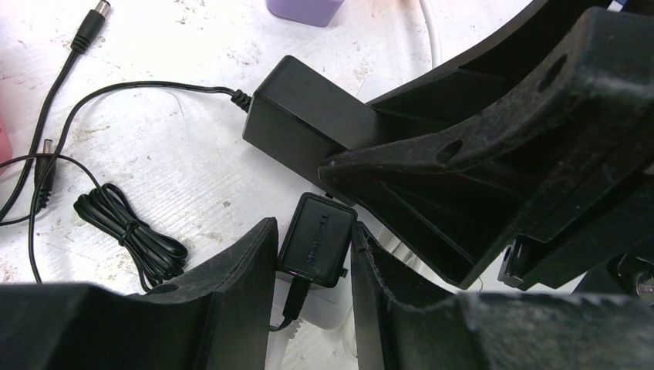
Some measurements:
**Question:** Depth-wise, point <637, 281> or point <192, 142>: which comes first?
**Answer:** Point <192, 142>

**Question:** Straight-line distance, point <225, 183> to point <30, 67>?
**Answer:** About 12.2 centimetres

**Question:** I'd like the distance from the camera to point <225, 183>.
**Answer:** About 20.7 centimetres

